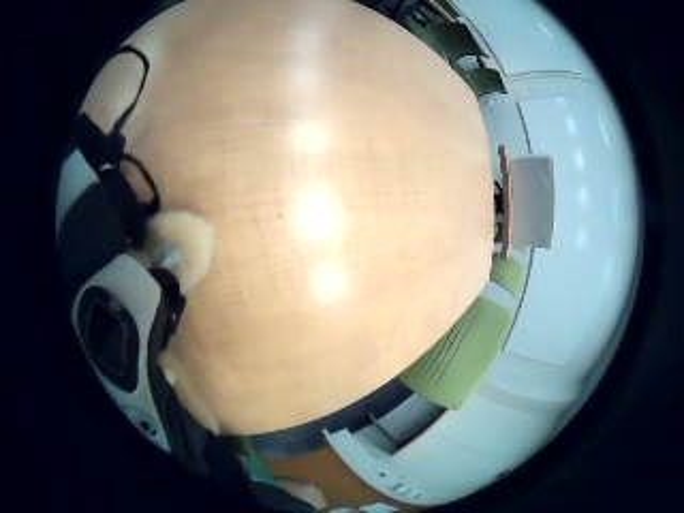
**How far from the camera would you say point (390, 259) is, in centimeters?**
11.3

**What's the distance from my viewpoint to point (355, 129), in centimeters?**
8.6

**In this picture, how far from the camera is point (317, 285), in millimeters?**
87

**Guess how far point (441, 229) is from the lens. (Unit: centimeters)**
14.5

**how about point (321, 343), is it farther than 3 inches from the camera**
yes

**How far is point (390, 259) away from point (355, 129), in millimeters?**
90

